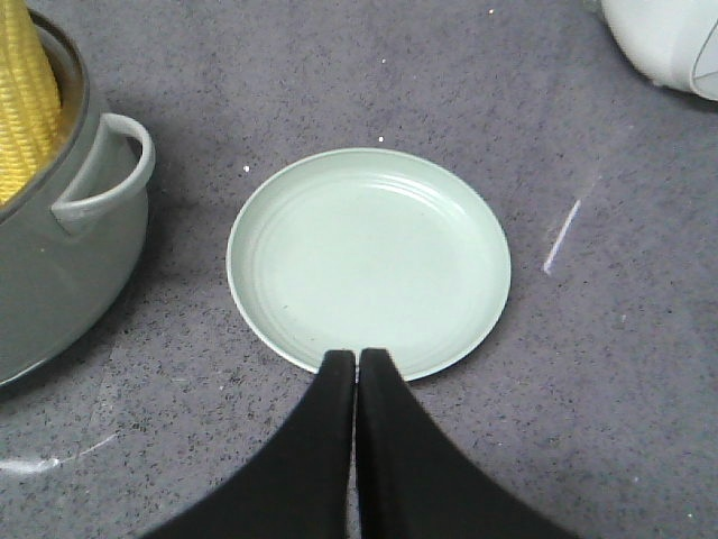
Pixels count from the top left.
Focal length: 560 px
The green plate at pixel (x=370, y=247) is positioned to the gripper's right.
Along the gripper's pointing direction, the green plate at pixel (x=370, y=247) lies ahead of the fingertips by 286 mm.
